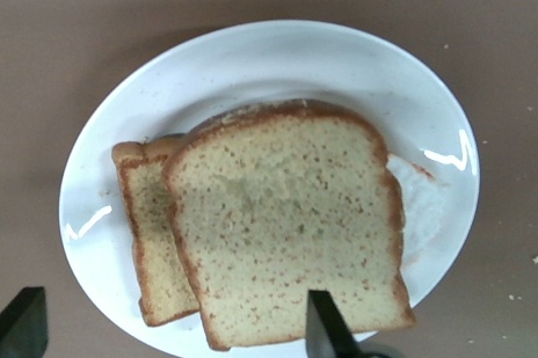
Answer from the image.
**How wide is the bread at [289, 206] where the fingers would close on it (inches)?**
Probably around 4.2 inches.

